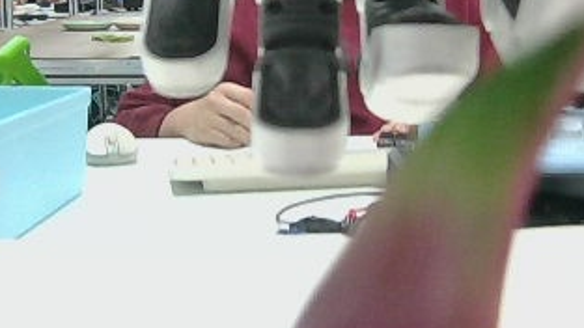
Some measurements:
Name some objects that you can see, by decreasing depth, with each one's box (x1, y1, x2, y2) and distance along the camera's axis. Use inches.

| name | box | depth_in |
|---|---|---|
| white computer mouse | [86, 123, 138, 166] | 38.6 |
| white keyboard | [170, 149, 388, 192] | 33.5 |

